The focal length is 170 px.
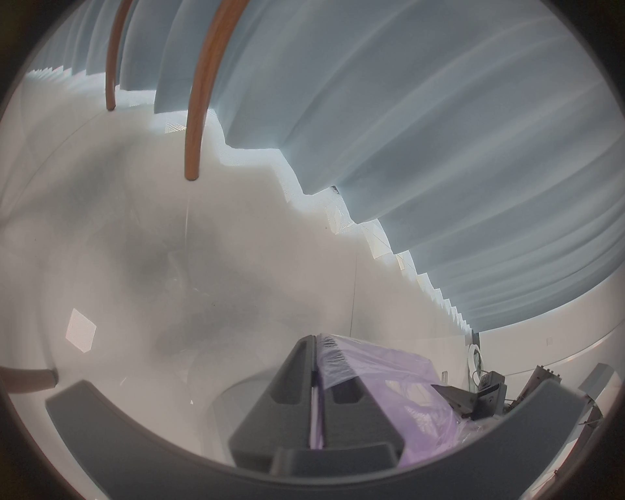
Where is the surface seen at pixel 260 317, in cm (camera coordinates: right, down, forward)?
(-8.5, 11.0, 25.8)

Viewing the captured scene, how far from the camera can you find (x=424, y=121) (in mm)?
251

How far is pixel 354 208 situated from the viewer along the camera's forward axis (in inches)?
17.29

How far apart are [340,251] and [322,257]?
0.223 ft

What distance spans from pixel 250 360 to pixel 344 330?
208mm

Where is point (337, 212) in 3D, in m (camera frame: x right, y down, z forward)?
(0.073, -0.111, 0.485)

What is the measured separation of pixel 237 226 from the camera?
0.952 feet

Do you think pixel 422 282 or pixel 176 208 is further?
pixel 422 282

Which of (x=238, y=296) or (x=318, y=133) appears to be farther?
(x=318, y=133)

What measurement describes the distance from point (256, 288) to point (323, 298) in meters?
0.14

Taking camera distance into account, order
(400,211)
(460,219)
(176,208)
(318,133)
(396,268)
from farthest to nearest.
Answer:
(396,268)
(400,211)
(460,219)
(318,133)
(176,208)

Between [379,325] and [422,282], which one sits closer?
[379,325]

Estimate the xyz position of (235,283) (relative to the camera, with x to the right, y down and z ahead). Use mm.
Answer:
(-123, 53, 254)

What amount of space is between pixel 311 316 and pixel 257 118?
0.41m

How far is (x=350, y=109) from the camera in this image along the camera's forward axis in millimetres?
247

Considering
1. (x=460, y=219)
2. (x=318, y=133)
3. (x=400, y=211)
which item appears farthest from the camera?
(x=400, y=211)

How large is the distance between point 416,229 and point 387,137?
0.30m

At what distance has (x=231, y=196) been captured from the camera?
301 mm

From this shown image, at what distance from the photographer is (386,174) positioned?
0.36 metres

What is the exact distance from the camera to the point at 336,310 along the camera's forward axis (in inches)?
14.00

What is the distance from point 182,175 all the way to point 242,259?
0.20 meters

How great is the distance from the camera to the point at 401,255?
25.87 inches

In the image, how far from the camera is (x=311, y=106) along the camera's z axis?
293 mm
